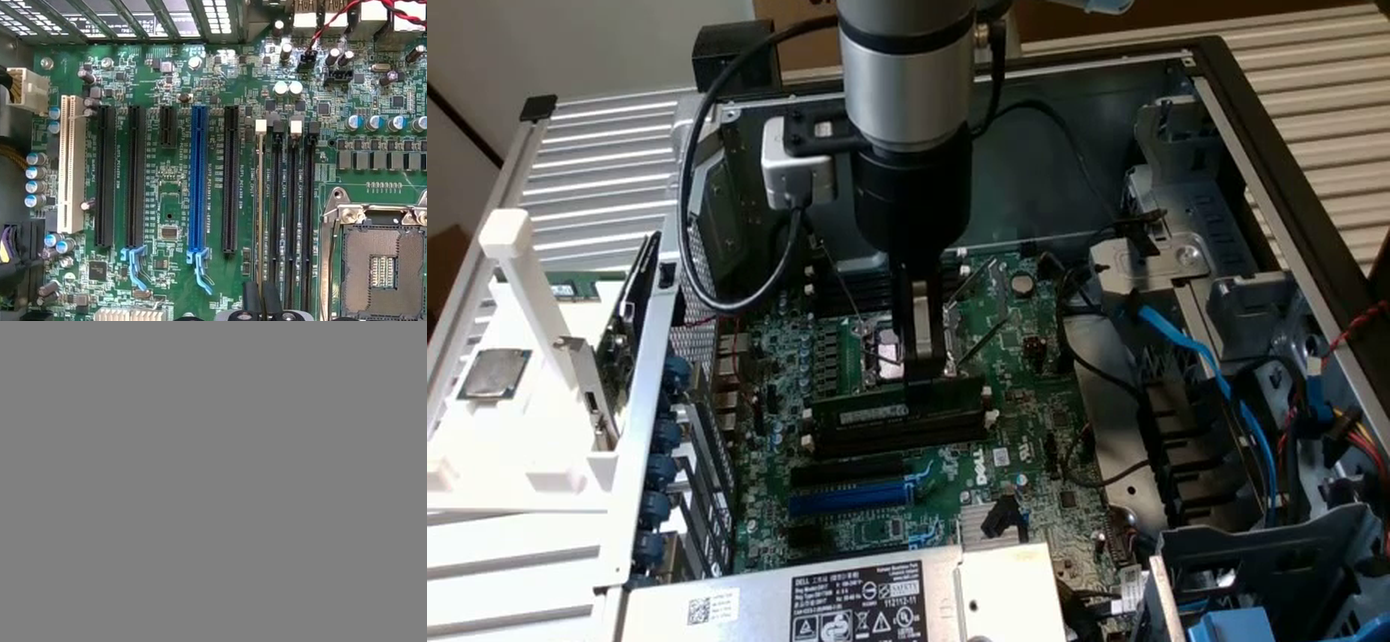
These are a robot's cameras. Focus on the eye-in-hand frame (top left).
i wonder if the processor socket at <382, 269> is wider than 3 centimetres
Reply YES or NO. YES.
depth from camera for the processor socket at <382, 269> About 19.6 centimetres.
